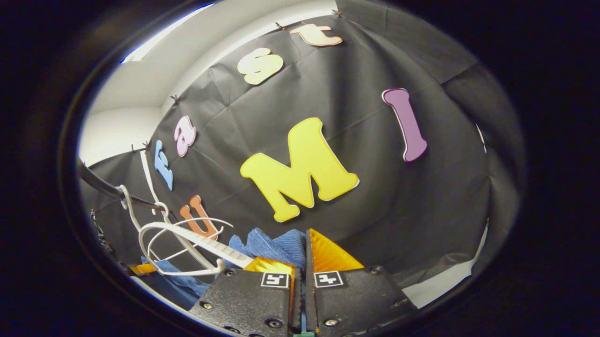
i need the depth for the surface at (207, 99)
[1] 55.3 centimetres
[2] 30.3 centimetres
[1] 55.3 centimetres
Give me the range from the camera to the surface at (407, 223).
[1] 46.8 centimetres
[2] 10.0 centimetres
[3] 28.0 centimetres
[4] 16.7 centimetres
[1] 46.8 centimetres
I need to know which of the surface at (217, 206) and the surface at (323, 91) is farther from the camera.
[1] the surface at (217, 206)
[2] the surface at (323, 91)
[1] the surface at (217, 206)
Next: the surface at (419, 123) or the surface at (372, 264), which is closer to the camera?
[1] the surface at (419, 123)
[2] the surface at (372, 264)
[1] the surface at (419, 123)
